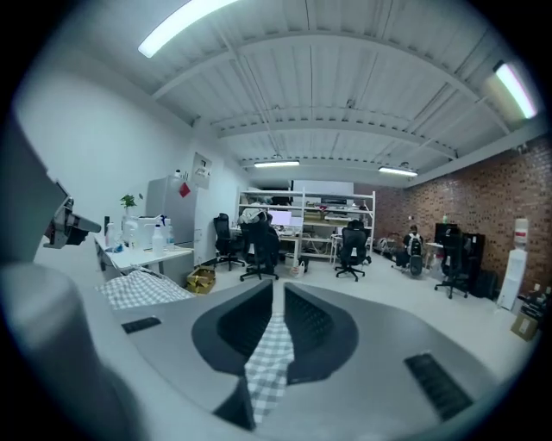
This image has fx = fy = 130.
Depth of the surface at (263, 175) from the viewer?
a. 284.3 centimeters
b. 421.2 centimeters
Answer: b
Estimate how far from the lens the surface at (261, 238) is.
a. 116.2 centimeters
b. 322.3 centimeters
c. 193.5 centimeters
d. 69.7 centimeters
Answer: c
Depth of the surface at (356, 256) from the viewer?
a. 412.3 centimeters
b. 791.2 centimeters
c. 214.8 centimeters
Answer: c
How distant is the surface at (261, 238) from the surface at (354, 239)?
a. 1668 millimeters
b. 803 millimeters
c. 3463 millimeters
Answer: a
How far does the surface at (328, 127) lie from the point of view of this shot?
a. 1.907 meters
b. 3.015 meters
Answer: a
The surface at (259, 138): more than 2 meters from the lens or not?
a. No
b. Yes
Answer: b
